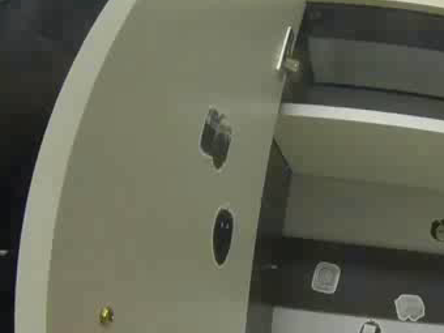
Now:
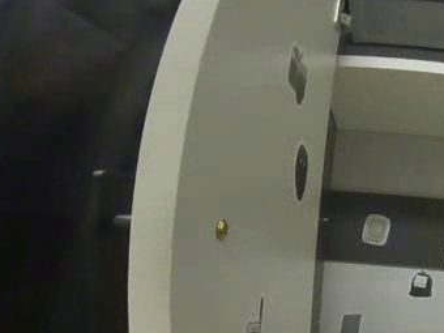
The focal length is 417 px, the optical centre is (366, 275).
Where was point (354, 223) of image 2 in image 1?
[304, 271]
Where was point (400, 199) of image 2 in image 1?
[351, 247]
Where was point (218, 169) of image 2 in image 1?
[102, 265]
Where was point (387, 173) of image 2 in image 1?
[339, 220]
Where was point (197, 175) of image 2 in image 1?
[75, 279]
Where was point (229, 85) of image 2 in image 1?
[113, 179]
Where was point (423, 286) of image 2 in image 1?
out of view
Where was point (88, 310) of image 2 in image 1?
out of view
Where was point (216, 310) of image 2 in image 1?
out of view
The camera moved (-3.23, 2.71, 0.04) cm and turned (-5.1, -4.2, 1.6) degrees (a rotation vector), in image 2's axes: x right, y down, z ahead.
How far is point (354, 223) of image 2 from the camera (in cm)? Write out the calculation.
Same point in image 1: (304, 271)
Lens distortion: too large to triangulate
Estimated depth ≈ 66.0 cm
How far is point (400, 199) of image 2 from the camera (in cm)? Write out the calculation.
Same point in image 1: (351, 247)
Lens distortion: too large to triangulate
Estimated depth ≈ 65.3 cm
